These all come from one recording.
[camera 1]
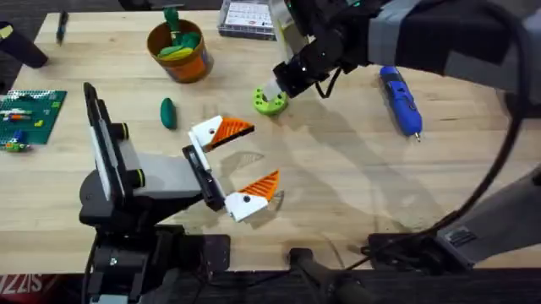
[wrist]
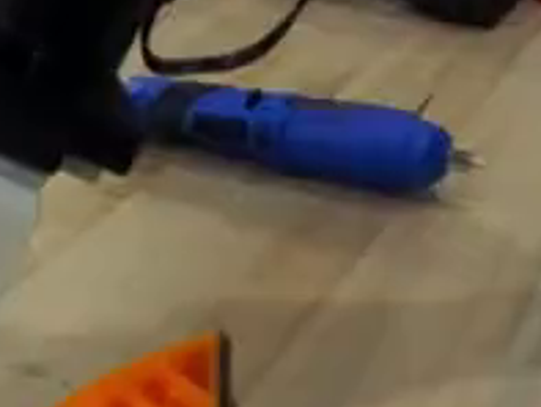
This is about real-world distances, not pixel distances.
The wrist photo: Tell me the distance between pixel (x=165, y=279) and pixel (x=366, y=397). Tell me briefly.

Pixel (x=165, y=279) and pixel (x=366, y=397) are 126 mm apart.

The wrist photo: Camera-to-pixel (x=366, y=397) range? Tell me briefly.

In camera coordinates, pixel (x=366, y=397) has a depth of 434 mm.

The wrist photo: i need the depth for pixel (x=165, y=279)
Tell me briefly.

The camera is separated from pixel (x=165, y=279) by 502 mm.

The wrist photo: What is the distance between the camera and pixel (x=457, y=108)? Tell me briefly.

Pixel (x=457, y=108) appears at a camera distance of 700 mm.

